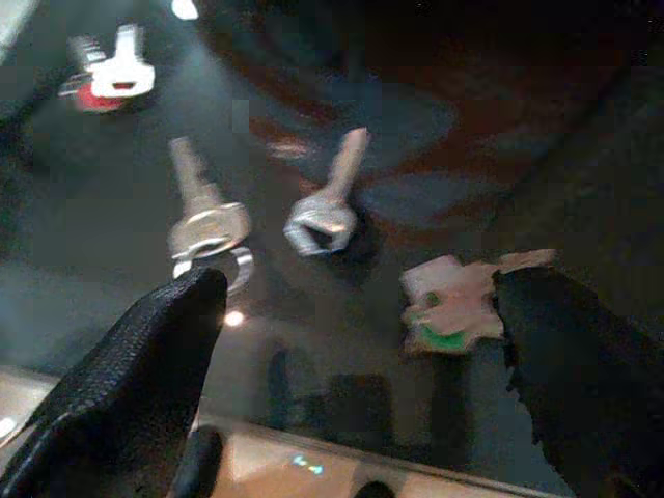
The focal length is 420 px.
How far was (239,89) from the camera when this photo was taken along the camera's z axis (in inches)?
7.42

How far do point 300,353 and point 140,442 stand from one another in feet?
0.282

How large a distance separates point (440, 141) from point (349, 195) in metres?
0.044

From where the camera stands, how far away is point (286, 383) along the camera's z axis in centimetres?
14.5

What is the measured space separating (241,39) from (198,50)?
0.069 ft

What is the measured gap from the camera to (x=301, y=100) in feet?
0.602

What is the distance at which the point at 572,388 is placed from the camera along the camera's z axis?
7.2 centimetres

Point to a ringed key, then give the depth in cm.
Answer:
[206,224], 15.8 cm

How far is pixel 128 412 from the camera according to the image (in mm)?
60

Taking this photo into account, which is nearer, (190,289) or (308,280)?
(190,289)

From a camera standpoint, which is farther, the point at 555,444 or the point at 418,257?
the point at 418,257

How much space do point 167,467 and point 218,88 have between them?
0.531ft

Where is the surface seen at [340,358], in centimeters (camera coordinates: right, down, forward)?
(0.3, 4.0, 14.6)

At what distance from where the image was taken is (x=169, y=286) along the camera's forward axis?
3.39 inches

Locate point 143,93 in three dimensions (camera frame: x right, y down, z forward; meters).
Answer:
(-0.083, -0.066, 0.185)

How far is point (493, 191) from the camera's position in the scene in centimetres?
16.0

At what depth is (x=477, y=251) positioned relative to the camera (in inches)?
5.96

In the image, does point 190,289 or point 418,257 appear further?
point 418,257
